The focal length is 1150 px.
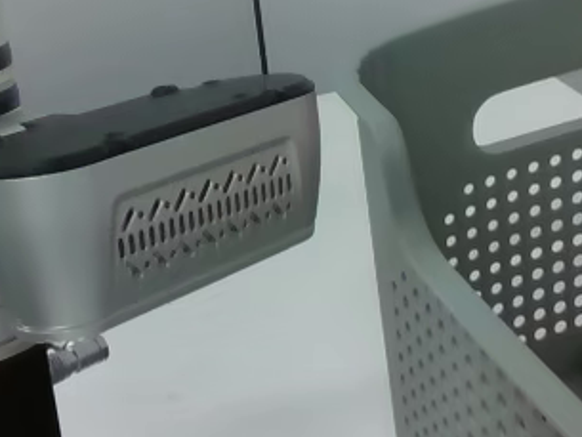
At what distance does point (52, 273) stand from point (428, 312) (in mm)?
150

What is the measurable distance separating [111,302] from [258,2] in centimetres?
67.8

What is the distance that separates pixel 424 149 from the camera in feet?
1.518

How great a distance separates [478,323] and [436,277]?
25 mm

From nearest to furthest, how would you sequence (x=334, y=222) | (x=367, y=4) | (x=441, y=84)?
(x=441, y=84)
(x=334, y=222)
(x=367, y=4)

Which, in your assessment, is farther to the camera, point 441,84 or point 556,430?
point 441,84

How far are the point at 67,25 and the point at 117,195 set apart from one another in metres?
0.648

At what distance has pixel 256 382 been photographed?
56.7 cm

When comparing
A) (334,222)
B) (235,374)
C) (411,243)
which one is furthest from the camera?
(334,222)

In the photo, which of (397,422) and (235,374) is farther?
(235,374)

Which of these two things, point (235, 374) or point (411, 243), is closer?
point (411, 243)

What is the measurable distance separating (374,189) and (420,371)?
6.7cm

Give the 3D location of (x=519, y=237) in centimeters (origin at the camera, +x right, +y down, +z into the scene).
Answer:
(9.6, 0.8, 50.5)

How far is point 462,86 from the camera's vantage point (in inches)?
18.12

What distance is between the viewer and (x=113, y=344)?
604mm

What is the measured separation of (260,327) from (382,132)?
25.0cm

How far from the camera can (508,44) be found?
0.462 meters

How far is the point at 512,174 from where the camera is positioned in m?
0.490

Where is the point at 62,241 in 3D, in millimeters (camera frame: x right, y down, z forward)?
(-57, 6, 283)

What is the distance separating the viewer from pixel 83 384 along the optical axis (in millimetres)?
578

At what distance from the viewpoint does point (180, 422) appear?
0.546 meters

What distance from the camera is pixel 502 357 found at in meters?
0.328

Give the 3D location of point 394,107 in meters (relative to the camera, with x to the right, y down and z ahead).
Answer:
(0.039, -0.042, 0.446)
